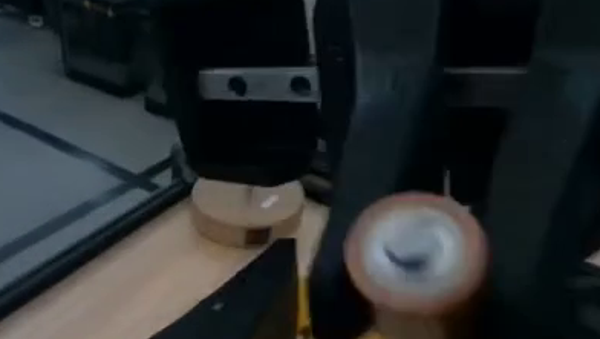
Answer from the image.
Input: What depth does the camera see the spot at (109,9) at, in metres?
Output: 2.593 metres.
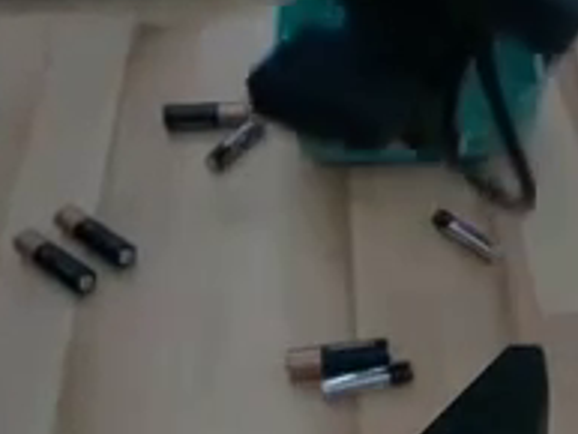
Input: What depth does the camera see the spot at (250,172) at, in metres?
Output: 0.570 metres.
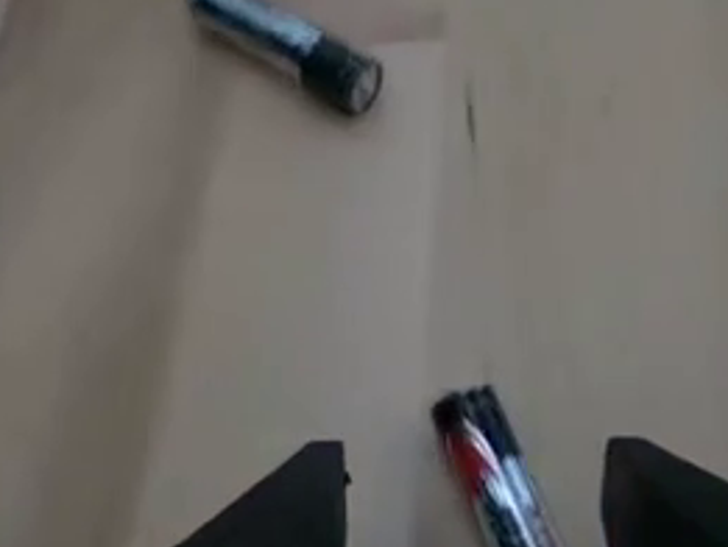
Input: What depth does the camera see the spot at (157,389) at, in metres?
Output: 0.145 metres.
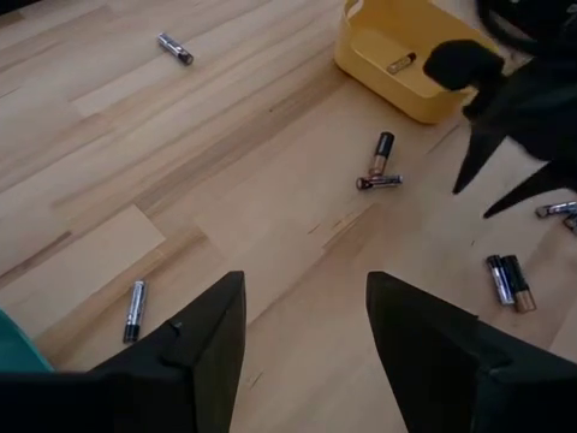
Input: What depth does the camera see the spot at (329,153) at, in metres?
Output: 0.373 metres.
